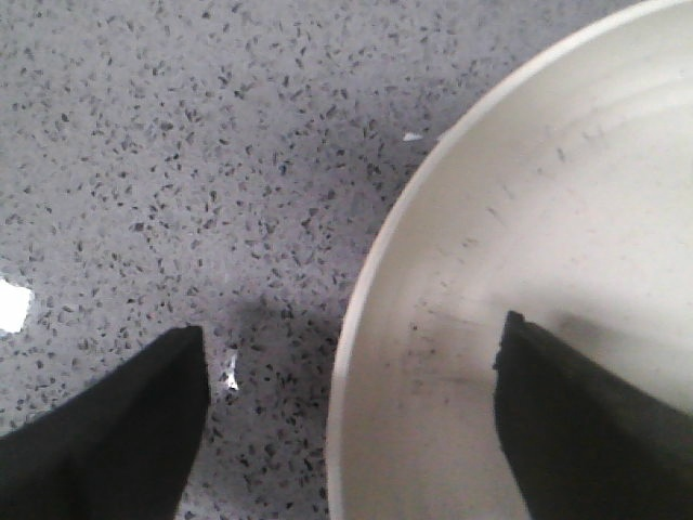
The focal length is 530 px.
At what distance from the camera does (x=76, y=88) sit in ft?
0.520

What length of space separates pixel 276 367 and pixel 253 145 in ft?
0.201

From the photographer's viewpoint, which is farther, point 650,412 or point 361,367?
point 361,367

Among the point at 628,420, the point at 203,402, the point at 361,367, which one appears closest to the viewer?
the point at 628,420

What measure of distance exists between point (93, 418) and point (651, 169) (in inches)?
5.15

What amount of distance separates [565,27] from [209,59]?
0.326ft

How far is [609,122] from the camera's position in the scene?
129 millimetres

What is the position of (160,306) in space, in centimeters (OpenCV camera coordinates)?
(-5.1, 1.9, 14.6)

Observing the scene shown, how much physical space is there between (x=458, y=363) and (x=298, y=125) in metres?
0.077

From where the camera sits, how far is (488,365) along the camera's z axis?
0.133 metres

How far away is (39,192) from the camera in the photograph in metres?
0.155

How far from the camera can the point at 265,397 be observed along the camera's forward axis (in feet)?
0.458

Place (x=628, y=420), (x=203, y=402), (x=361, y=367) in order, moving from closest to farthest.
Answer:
1. (x=628, y=420)
2. (x=203, y=402)
3. (x=361, y=367)

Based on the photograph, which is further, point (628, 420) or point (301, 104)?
point (301, 104)

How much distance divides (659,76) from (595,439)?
3.44 inches

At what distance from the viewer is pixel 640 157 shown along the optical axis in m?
0.131

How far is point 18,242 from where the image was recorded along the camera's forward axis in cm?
15.4

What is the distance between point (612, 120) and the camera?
12.9cm

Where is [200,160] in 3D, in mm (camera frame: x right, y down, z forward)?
(-41, -21, 151)

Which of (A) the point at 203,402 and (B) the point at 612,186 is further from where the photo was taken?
(B) the point at 612,186

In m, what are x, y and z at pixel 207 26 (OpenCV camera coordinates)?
(-0.041, -0.061, 0.156)

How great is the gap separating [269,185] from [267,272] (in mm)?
24

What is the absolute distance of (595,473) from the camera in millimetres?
82
